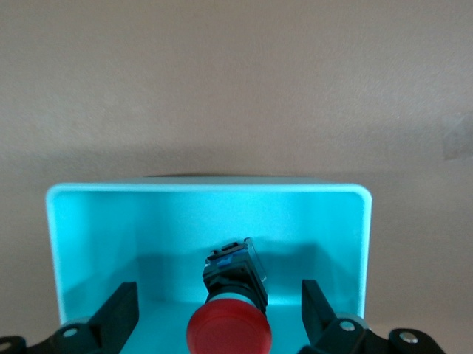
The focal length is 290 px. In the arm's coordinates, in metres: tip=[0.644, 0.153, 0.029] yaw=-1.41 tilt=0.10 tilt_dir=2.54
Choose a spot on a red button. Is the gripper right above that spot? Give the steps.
Red button: at (228, 331)
Going straight down, the gripper lands at: (220, 288)
Gap right in the image ~ 0.009 m
Gap up in the image ~ 0.003 m
Image right, in the arm's axes = (cos(yaw), sin(yaw)) = (cos(-1.41), sin(-1.41)) = (0.160, -0.987)
Image up, in the arm's axes = (-sin(yaw), cos(yaw)) = (0.987, 0.160)
Move = gap right * image right + gap up * image up = 0.009 * (0.160, -0.987) + 0.003 * (0.987, 0.160) = (0.004, -0.008) m
Target = tip + move = (0.644, 0.153) + (0.004, -0.008) = (0.648, 0.145) m
Distance to move = sqrt(0.004**2 + (-0.008)**2) = 0.009 m
Lined up (within 0.02 m)? 0.009 < 0.02, so yes
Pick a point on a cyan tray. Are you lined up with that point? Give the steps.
Cyan tray: at (207, 214)
Going straight down, the gripper lands at: (220, 288)
Gap right in the image ~ -0.014 m
Gap up in the image ~ 0.032 m
Image right, in the arm's axes = (cos(yaw), sin(yaw)) = (cos(-1.41), sin(-1.41)) = (0.160, -0.987)
Image up, in the arm's axes = (-sin(yaw), cos(yaw)) = (0.987, 0.160)
Move = gap right * image right + gap up * image up = -0.014 * (0.160, -0.987) + 0.032 * (0.987, 0.160) = (0.029, 0.019) m
Target = tip + move = (0.644, 0.153) + (0.029, 0.019) = (0.673, 0.172) m
Distance to move = sqrt(0.029**2 + 0.019**2) = 0.035 m
Lined up (within 0.02 m)? 0.035 >= 0.02, so no
